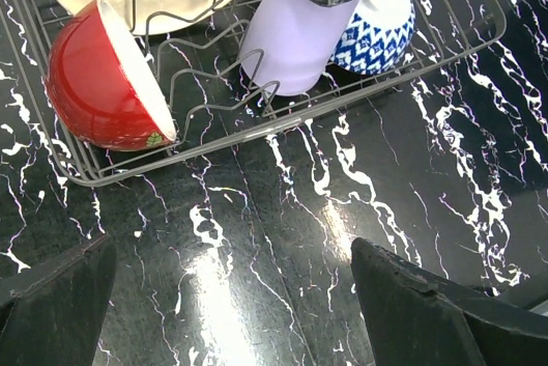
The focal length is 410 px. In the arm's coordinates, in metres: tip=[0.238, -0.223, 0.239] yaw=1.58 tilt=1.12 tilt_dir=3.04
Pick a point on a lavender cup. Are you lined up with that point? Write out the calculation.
Lavender cup: at (307, 39)
Spot straight below the gripper: (180, 273)
Gap right in the picture ≈ 0.084 m
Gap up in the picture ≈ 0.181 m
Picture right, in the arm's axes = (cos(yaw), sin(yaw)) = (cos(1.58), sin(1.58)) = (-0.009, 1.000)
Picture up, in the arm's axes = (-sin(yaw), cos(yaw)) = (-1.000, -0.009)
Move = gap right * picture right + gap up * picture up = 0.084 * (-0.009, 1.000) + 0.181 * (-1.000, -0.009) = (-0.182, 0.082) m
Goal = tip + move = (0.238, -0.223) + (-0.182, 0.082) = (0.056, -0.141) m
Length of the move = sqrt((-0.182)^2 + 0.082^2) = 0.200 m
Lined up (within 0.02 m)? 0.200 >= 0.02, so no
